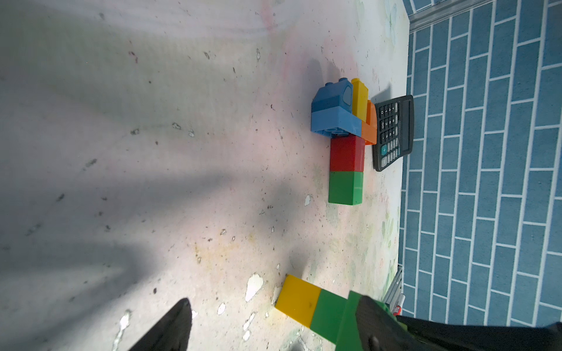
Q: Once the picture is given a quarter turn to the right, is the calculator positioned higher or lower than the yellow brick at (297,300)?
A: lower
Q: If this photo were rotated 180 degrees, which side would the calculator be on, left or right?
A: left
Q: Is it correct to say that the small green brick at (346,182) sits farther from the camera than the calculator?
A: no
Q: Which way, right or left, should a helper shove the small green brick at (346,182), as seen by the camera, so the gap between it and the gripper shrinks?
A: left
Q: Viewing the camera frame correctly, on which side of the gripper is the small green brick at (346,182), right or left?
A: right
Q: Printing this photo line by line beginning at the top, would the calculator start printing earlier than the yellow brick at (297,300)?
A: yes
